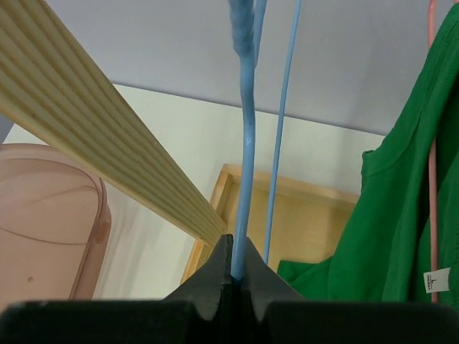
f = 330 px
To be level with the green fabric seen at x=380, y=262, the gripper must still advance 9.6 cm.
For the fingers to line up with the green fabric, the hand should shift 15.5 cm right.
